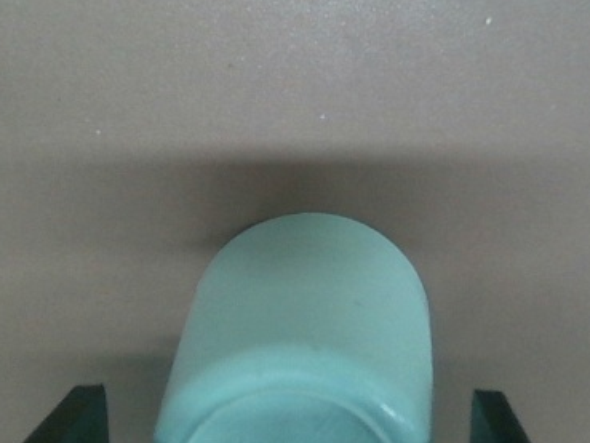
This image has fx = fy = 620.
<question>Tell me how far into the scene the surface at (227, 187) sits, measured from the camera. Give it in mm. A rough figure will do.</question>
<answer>195</answer>
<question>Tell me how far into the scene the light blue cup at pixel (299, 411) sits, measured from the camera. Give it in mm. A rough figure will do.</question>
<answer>117</answer>
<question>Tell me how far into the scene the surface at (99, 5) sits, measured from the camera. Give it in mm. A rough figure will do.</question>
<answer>185</answer>
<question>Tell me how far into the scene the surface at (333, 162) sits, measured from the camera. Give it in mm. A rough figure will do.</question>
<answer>190</answer>
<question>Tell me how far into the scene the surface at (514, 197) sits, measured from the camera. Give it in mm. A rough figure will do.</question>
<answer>188</answer>
